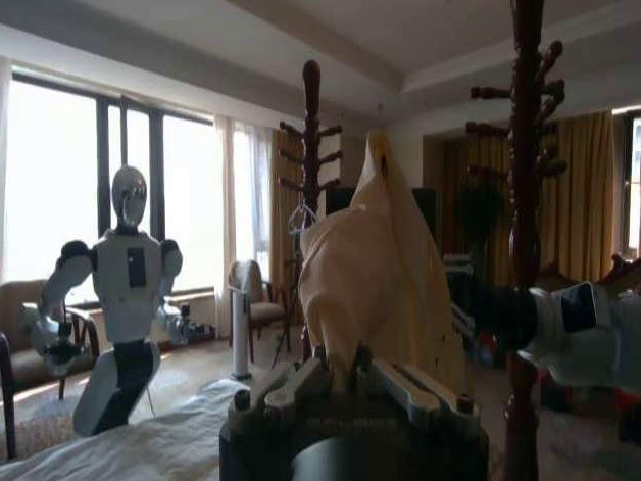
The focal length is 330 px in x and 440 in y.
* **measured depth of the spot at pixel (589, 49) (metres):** 3.28
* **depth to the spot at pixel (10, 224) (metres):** 3.28
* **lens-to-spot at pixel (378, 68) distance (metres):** 3.86
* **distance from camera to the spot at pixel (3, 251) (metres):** 3.07
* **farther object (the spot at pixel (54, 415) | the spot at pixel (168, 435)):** spot at pixel (54, 415)
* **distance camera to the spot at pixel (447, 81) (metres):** 3.83
